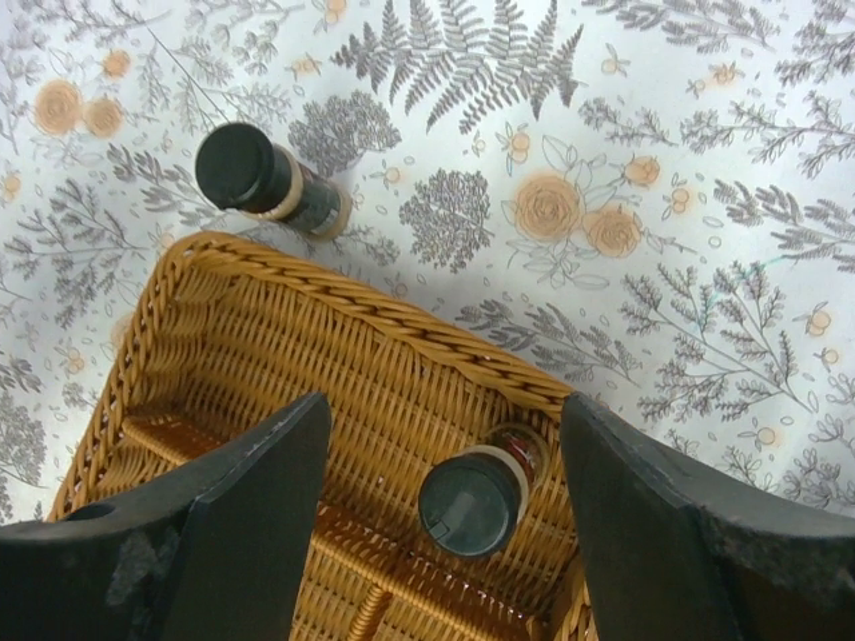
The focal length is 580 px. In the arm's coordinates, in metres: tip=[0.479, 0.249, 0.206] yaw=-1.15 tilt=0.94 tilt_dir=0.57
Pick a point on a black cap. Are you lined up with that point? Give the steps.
Black cap: pixel (469, 490)
Spot straight below the gripper: (502, 378)
Gap right in the picture ≈ -0.007 m
Gap up in the picture ≈ -0.043 m
Picture right, in the arm's axes = (cos(yaw), sin(yaw)) = (cos(-1.15), sin(-1.15)) = (0.408, -0.913)
Picture up, in the arm's axes = (-sin(yaw), cos(yaw)) = (0.913, 0.408)
Move = gap right * picture right + gap up * picture up = -0.007 * (0.408, -0.913) + (-0.043) * (0.913, 0.408) = (-0.042, -0.011) m
Goal = tip + move = (0.479, 0.249) + (-0.042, -0.011) = (0.437, 0.238) m
Length of the move = sqrt((-0.042)^2 + (-0.011)^2) = 0.043 m
Lined up (within 0.02 m)? 0.043 >= 0.02, so no
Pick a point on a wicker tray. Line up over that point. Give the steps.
Wicker tray: pixel (261, 330)
Spot straight below the gripper: (502, 378)
Gap right in the picture ≈ -0.159 m
Gap up in the picture ≈ 0.027 m
Picture right, in the arm's axes = (cos(yaw), sin(yaw)) = (cos(-1.15), sin(-1.15)) = (0.408, -0.913)
Picture up, in the arm's axes = (-sin(yaw), cos(yaw)) = (0.913, 0.408)
Move = gap right * picture right + gap up * picture up = -0.159 * (0.408, -0.913) + 0.027 * (0.913, 0.408) = (-0.040, 0.156) m
Goal = tip + move = (0.479, 0.249) + (-0.040, 0.156) = (0.439, 0.405) m
Length of the move = sqrt((-0.040)^2 + 0.156^2) = 0.161 m
Lined up before the move (within 0.02 m)? 0.161 >= 0.02, so no
